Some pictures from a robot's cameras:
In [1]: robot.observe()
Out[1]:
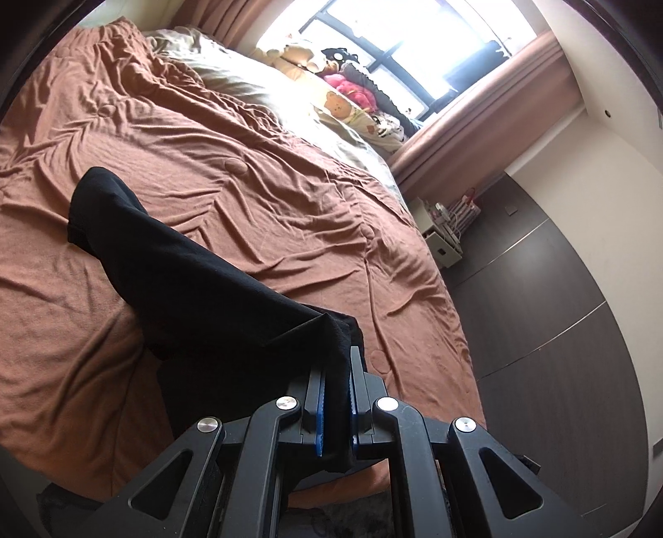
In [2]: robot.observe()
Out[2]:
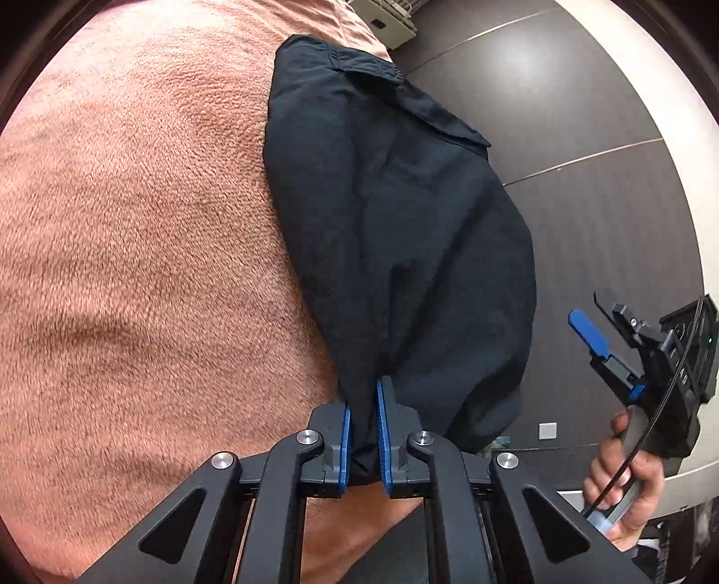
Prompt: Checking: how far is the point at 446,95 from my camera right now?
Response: Somewhere near 0.818 meters.

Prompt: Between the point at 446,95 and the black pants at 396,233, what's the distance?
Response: It comes to 1.124 meters.

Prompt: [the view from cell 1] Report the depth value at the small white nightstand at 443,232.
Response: Around 1.560 meters.

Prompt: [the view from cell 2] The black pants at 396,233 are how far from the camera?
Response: Around 0.139 meters.

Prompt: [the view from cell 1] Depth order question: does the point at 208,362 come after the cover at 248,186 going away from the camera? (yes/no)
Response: no

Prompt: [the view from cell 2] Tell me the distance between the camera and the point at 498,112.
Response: Roughly 0.724 meters from the viewpoint.

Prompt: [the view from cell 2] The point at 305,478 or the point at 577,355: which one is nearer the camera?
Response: Going with the point at 305,478.

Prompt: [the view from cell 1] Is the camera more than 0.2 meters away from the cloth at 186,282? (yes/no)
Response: no

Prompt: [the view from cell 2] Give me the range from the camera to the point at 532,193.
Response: 0.761 meters.

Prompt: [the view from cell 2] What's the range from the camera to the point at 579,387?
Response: Roughly 0.795 meters from the viewpoint.

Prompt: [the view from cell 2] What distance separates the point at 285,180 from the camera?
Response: It's roughly 0.102 meters from the lens.

